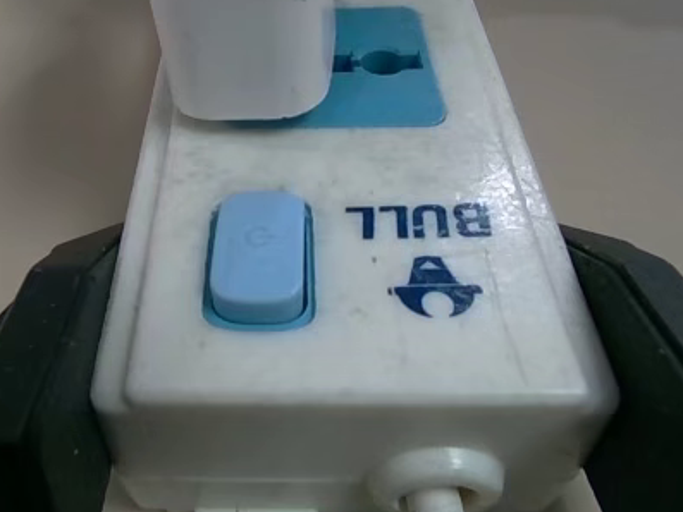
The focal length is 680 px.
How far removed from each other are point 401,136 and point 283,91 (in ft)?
0.06

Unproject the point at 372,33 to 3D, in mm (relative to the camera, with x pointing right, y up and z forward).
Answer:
(5, 38, 114)

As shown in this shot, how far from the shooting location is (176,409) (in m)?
0.07

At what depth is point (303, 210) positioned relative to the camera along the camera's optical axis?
86mm

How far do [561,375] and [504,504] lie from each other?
26mm

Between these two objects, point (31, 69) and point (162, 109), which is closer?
point (162, 109)

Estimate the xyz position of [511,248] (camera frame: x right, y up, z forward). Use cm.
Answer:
(2.1, 0.1, 8.8)

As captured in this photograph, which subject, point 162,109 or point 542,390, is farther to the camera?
point 162,109

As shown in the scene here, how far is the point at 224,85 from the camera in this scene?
0.09 m

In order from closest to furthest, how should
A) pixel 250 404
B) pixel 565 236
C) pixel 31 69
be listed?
pixel 250 404, pixel 565 236, pixel 31 69

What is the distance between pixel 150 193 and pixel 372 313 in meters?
0.04

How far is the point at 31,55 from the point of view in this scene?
15.8 cm

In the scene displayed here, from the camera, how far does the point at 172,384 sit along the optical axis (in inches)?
2.86

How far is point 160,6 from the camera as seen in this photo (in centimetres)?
8.1

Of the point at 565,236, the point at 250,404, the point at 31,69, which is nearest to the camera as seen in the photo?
the point at 250,404

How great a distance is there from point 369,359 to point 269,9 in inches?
1.73

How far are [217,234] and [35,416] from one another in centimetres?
3.1

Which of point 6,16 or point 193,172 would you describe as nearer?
point 193,172

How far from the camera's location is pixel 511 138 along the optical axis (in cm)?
10.2

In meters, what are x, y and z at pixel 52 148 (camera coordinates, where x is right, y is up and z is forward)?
(-0.061, 0.023, 0.137)

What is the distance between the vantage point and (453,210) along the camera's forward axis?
0.301 feet

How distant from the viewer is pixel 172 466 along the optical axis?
8.2cm
